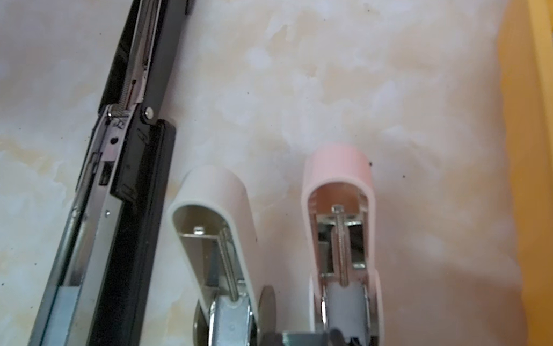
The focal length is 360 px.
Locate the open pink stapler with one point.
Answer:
(337,214)

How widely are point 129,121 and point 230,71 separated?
0.213 ft

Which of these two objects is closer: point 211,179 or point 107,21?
point 211,179

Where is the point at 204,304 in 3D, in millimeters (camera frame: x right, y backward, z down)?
(-27, -142, 46)

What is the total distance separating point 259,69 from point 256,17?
37 mm

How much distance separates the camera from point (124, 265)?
171 mm

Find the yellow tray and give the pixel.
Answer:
[533, 158]

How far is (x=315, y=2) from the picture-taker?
0.218 m

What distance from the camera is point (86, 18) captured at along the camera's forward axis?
24.9cm

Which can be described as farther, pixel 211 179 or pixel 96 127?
pixel 96 127

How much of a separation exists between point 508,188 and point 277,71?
0.131 meters

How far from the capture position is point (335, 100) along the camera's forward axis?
0.192 metres

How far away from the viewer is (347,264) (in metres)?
0.128

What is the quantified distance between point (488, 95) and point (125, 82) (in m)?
0.188

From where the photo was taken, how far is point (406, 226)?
163 millimetres

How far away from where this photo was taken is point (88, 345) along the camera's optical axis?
0.514 feet

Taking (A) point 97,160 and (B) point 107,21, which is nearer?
(A) point 97,160

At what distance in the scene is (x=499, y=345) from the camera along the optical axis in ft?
0.466

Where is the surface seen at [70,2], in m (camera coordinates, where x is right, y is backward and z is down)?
(-0.146, -0.258, -0.114)
